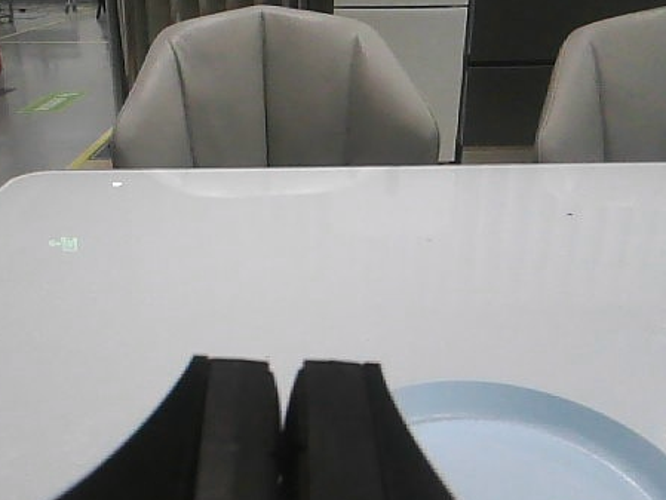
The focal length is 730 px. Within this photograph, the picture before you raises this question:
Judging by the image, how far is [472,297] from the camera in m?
0.580

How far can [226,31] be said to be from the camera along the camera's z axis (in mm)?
1141

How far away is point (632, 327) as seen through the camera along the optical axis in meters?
0.535

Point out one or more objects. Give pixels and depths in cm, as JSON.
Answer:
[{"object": "plate", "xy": [641, 477], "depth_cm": 38.5}]

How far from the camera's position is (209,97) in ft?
3.671

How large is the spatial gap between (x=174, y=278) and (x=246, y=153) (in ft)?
1.886

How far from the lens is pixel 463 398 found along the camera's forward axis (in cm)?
43.7

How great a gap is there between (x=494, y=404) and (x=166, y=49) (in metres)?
0.859

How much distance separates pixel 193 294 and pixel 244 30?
2.263ft

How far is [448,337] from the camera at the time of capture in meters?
0.521

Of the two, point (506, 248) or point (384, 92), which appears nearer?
point (506, 248)

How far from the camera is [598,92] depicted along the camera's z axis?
1.060 meters

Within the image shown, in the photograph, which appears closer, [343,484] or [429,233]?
[343,484]

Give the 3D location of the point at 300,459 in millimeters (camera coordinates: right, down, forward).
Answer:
(-4, 26, 90)

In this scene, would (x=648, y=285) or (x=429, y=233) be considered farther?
(x=429, y=233)

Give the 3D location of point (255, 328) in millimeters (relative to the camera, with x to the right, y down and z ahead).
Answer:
(-56, 58, 529)

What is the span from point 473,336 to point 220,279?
21.4 centimetres

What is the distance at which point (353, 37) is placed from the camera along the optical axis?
1151 millimetres
